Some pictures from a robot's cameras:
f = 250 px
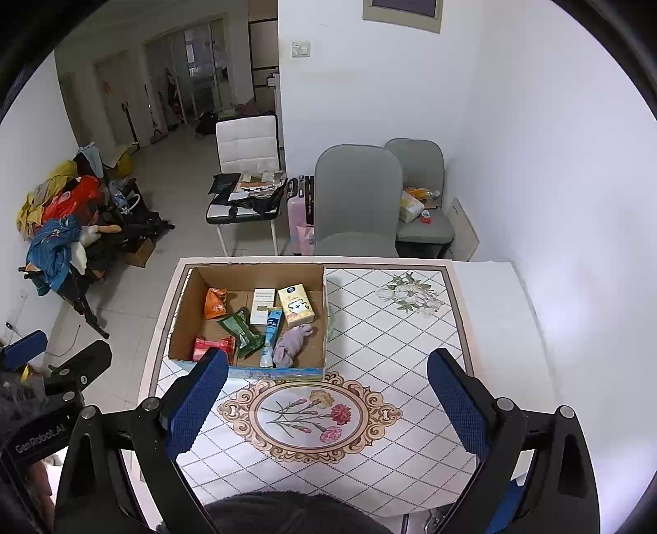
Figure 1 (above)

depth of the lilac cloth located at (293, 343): 54.4 centimetres
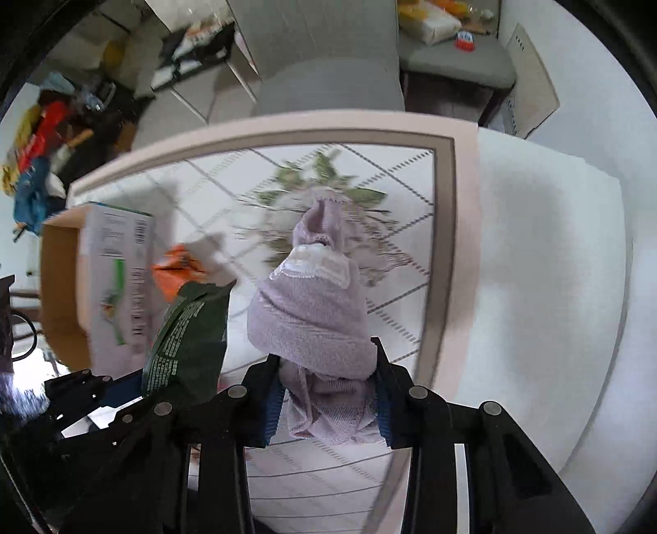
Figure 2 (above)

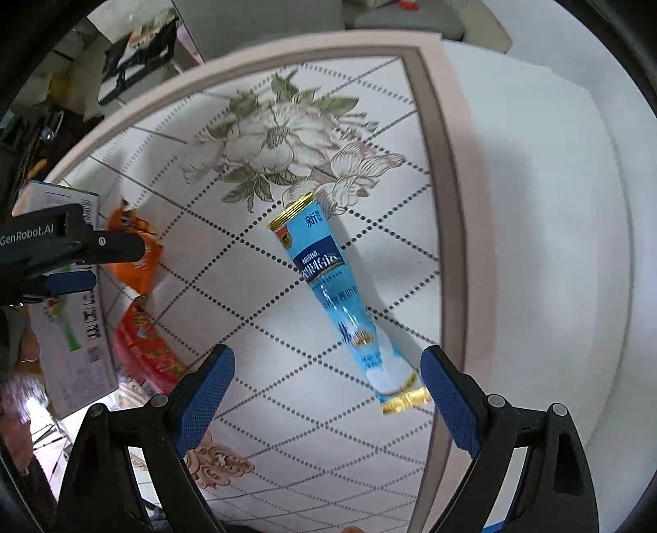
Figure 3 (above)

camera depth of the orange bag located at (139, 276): 18.1 centimetres
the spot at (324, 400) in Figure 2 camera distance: 9.0 centimetres
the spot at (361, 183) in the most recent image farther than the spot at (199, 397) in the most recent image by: 10.2 centimetres
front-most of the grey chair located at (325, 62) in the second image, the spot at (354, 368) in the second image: the spot at (354, 368) in the second image
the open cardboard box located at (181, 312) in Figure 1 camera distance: 51.8 centimetres
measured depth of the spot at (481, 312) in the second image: 23.6 centimetres
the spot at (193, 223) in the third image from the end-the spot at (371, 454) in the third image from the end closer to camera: the spot at (371, 454) in the third image from the end
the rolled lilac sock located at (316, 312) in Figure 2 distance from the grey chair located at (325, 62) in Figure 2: 77.4 centimetres
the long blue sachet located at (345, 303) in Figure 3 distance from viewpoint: 16.6 centimetres
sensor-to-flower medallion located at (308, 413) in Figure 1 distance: 49.6 centimetres
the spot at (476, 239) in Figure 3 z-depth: 17.4 centimetres
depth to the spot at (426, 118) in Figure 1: 112.3 centimetres
